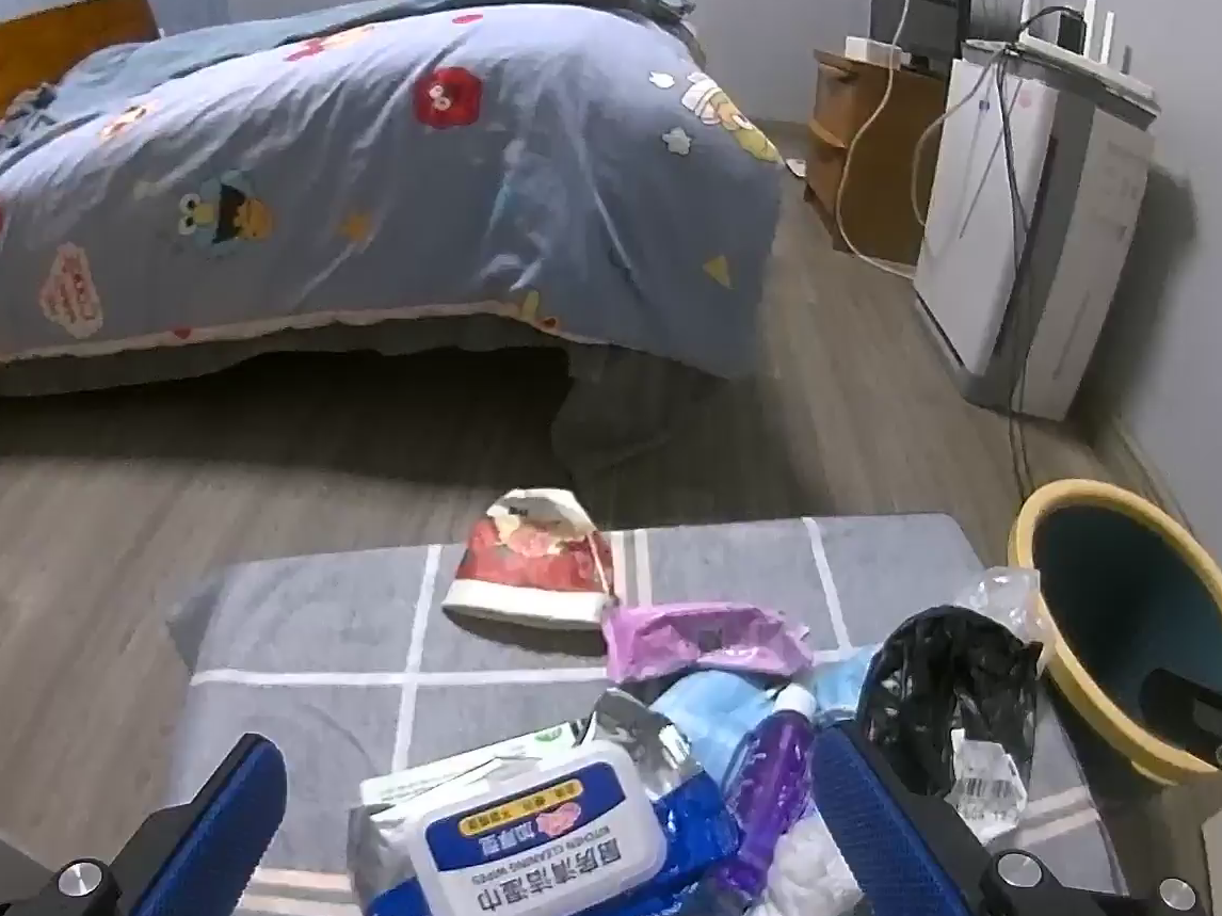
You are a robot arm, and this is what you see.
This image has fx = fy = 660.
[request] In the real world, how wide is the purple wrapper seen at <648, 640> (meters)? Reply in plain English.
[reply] Width-wise, the purple wrapper seen at <648, 640> comes in at 0.035 m.
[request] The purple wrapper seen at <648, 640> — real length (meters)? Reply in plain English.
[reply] Based on the photo, the length of the purple wrapper seen at <648, 640> is estimated at 0.107 m.
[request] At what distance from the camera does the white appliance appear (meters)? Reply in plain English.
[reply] In camera coordinates, the white appliance has a depth of 0.771 m.
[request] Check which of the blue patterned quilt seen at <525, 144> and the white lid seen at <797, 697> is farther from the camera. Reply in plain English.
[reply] As for the blue patterned quilt and the white lid seen at <797, 697>, the farther away is the blue patterned quilt.
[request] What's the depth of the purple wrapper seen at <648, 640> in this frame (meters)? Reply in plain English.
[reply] Seen from the camera, the purple wrapper seen at <648, 640> lies at a depth of 0.340 m.
